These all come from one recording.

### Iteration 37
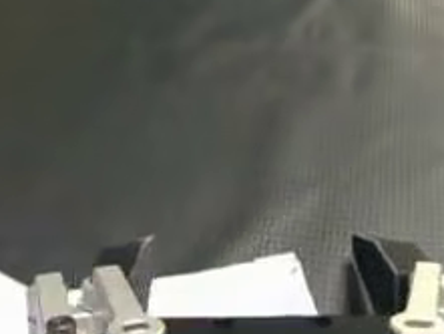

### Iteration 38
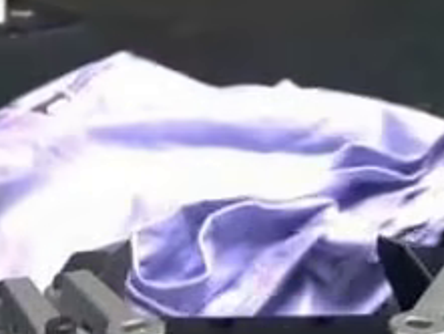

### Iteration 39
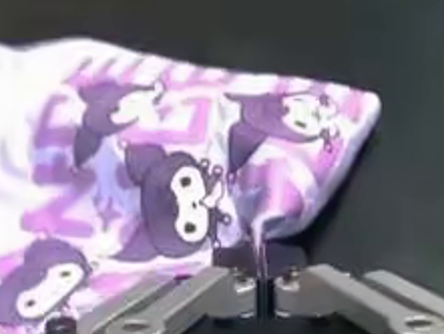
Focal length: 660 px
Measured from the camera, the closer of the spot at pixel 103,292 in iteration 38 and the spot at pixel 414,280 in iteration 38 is the spot at pixel 103,292 in iteration 38.
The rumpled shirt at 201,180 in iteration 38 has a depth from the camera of 30.3 cm.
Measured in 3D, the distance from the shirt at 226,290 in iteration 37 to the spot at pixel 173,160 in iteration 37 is 7.1 cm.
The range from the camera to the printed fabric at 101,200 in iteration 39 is 27.0 cm.
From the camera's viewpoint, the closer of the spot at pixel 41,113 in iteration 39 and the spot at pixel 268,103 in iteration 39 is the spot at pixel 268,103 in iteration 39.
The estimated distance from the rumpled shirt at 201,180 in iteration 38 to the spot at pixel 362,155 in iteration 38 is 7.3 cm.
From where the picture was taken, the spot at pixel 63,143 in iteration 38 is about 33.4 cm away.
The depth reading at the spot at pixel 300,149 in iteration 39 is 24.1 cm.
